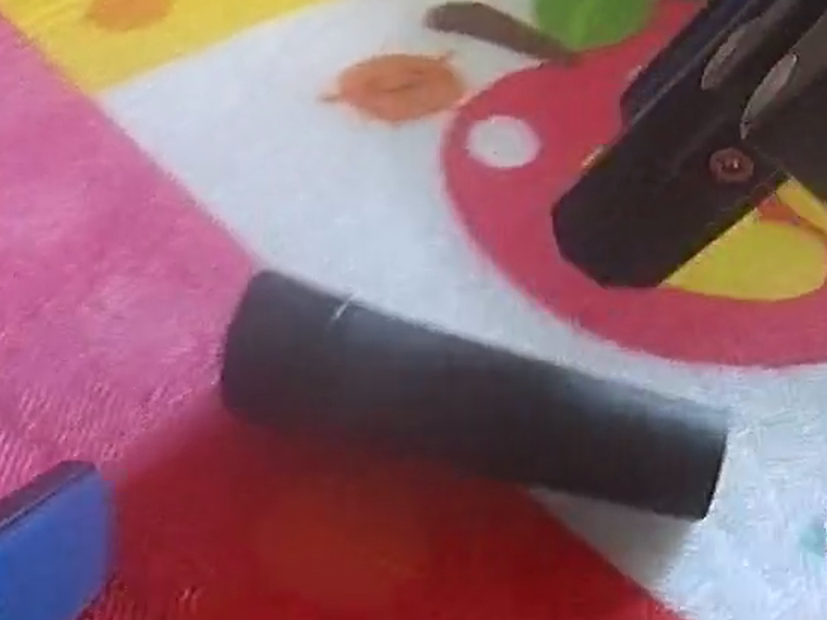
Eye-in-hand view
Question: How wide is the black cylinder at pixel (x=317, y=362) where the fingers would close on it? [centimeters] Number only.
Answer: 1.9

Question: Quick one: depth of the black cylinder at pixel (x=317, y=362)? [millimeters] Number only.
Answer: 164

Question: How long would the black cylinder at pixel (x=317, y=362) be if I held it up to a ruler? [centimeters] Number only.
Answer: 7.7

